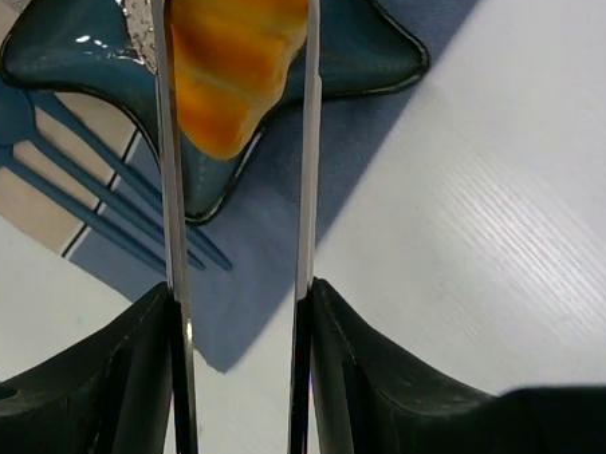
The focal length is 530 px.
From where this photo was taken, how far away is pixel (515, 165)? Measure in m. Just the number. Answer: 0.281
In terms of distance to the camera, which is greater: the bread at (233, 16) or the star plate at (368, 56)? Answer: star plate
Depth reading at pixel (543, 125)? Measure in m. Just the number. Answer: 0.276
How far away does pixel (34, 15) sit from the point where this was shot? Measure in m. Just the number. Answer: 0.267
